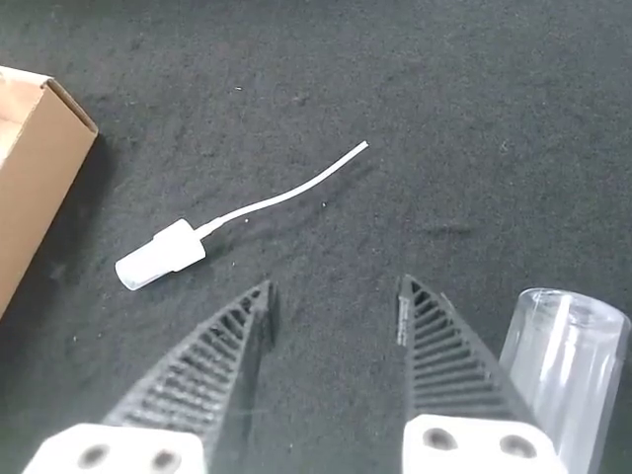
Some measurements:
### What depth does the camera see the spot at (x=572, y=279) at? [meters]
Roughly 0.231 meters from the viewpoint.

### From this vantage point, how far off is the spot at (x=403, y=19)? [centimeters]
Looks like 30.6 centimeters.

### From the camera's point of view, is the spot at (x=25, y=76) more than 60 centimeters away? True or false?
False

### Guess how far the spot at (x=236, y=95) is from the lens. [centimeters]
Roughly 29.9 centimeters.

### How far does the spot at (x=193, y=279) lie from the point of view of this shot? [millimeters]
The depth is 255 millimeters.

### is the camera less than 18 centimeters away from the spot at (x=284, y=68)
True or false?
False

